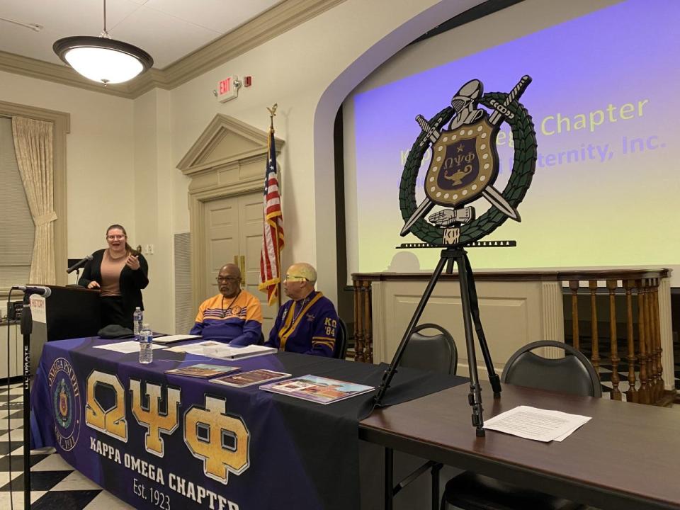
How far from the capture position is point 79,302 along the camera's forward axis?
357 centimetres

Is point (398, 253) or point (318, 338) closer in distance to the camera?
point (318, 338)

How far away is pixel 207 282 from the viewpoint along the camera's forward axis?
19.2ft

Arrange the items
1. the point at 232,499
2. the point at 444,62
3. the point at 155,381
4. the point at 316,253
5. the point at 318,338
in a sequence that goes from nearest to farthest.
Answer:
the point at 232,499
the point at 155,381
the point at 318,338
the point at 316,253
the point at 444,62

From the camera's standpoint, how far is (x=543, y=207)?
5.07 m

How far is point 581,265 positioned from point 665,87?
166 centimetres

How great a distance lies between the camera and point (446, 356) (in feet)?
7.95

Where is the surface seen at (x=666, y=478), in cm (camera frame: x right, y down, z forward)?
(67, 46, 105)

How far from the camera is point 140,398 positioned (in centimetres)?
228

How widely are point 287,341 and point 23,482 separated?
1615mm

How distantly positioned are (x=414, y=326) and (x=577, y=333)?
1886 millimetres

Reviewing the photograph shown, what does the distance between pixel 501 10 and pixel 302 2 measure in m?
2.09

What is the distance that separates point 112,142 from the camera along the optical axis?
635 cm

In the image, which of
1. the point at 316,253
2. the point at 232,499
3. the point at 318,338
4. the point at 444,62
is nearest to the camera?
the point at 232,499

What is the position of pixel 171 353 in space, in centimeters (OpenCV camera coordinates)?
(-89, 51, 269)

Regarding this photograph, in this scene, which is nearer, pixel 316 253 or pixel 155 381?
pixel 155 381

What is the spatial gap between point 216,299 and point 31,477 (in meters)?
1.47

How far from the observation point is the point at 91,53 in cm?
353

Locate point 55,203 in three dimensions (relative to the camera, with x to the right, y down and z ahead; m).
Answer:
(-3.23, -0.58, 5.83)

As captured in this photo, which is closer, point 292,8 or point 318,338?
point 318,338

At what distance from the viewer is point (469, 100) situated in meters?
1.66

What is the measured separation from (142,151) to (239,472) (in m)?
5.43

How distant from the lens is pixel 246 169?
17.3 ft
